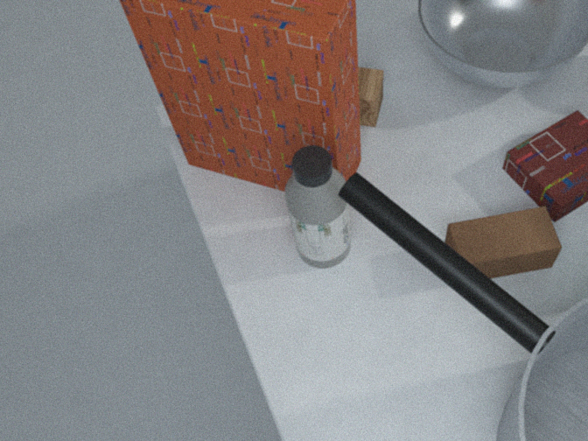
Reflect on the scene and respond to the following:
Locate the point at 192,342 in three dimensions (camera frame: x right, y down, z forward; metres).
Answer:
(-0.203, 0.245, 1.334)

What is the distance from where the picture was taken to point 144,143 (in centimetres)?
161.0

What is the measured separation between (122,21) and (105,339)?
3.052 feet

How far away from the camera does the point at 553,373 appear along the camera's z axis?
51.8 cm

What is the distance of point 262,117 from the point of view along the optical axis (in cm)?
54.5

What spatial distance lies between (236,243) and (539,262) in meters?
0.269

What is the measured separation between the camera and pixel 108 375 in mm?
1318

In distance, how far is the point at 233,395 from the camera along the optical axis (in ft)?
4.166

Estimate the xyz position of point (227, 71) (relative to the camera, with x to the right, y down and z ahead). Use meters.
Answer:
(-0.051, -0.115, 0.510)

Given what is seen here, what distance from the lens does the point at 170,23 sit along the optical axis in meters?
0.488

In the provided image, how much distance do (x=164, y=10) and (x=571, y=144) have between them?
37.6 centimetres

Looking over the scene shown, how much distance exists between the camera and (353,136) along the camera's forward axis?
1.933ft

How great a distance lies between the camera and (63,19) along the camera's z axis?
186.7 centimetres

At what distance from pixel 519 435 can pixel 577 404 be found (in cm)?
13.9

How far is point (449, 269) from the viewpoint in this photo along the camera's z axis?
44.0 cm

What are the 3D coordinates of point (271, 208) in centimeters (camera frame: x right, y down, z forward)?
(-2.1, -1.1, 63.0)
